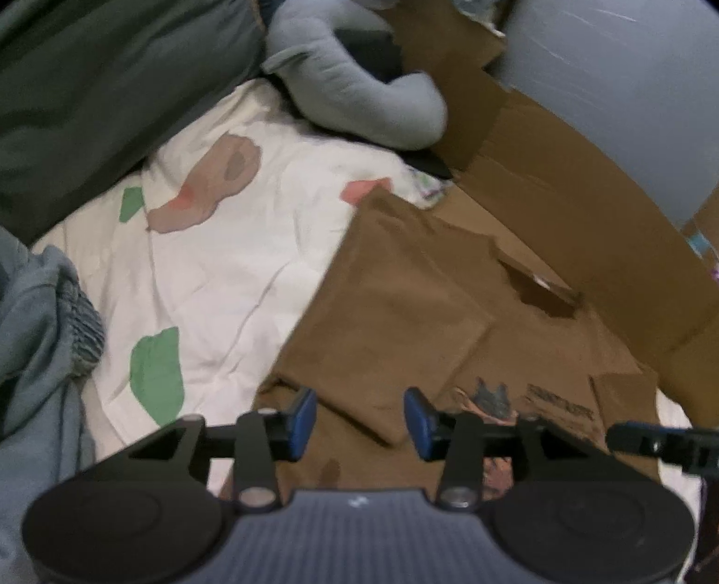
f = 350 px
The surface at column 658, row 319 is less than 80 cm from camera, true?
yes
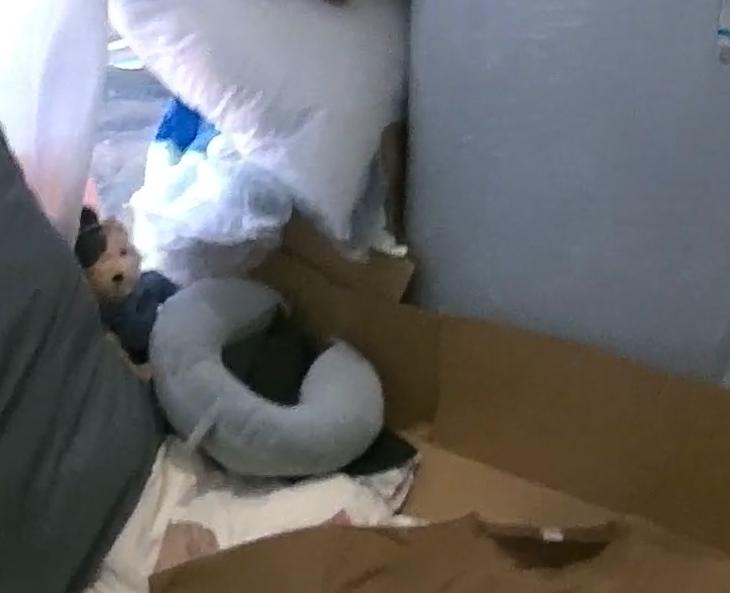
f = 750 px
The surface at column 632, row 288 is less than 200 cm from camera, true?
yes
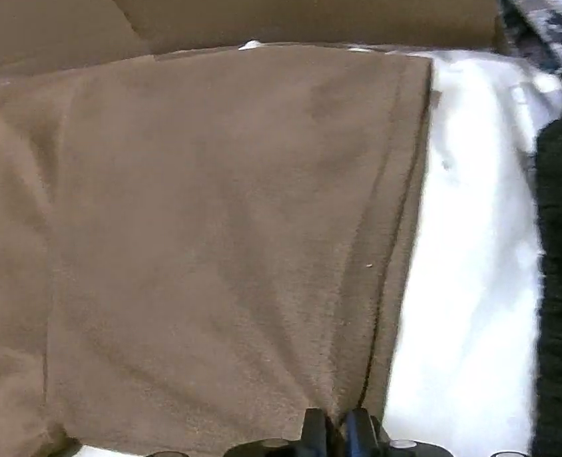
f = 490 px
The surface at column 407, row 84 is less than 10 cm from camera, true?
no
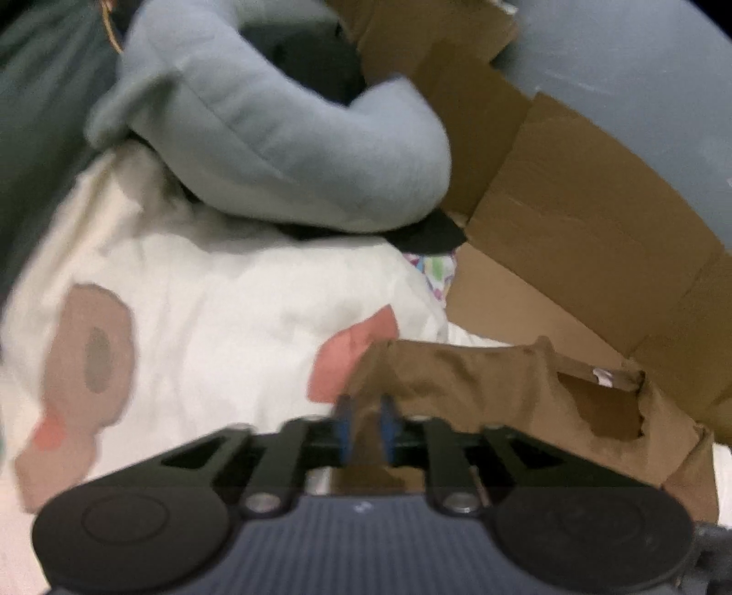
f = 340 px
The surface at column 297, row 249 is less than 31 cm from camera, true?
yes
